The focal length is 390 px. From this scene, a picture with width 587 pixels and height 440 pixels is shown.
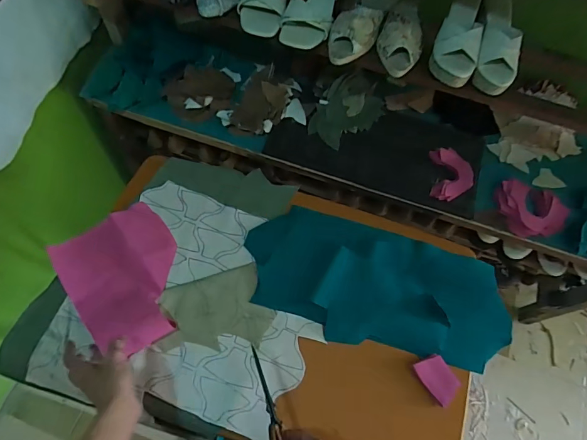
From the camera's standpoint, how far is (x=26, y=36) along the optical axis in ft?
2.908

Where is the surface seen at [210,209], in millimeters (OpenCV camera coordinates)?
(-174, -20, 814)

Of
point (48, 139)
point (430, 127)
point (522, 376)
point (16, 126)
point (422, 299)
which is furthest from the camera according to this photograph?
point (522, 376)

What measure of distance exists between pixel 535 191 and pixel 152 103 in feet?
3.320

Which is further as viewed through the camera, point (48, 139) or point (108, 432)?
point (48, 139)

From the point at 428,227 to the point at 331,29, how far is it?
24.91 inches

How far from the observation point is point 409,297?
0.757 m

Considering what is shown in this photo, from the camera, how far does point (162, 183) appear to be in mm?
826

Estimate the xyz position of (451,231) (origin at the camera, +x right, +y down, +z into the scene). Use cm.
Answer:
(45.5, 3.5, 115.3)

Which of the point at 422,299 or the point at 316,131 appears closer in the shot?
the point at 422,299

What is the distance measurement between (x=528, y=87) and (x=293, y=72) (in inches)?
26.19

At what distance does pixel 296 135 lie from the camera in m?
1.028

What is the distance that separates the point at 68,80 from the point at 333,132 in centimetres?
71.5

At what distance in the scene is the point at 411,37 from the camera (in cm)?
79.3

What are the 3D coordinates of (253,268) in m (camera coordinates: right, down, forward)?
(-0.079, 0.096, 0.758)

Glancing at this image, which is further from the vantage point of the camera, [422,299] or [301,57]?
[301,57]

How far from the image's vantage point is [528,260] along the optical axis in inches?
48.42

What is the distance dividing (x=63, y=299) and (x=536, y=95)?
4.209ft

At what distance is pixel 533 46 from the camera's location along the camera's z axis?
110.2 centimetres

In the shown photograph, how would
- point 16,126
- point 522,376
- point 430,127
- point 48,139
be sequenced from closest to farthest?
point 16,126
point 48,139
point 430,127
point 522,376

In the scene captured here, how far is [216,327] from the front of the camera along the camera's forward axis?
0.699 meters

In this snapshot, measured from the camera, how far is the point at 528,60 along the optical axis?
43.82 inches

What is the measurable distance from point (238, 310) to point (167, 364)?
0.499ft
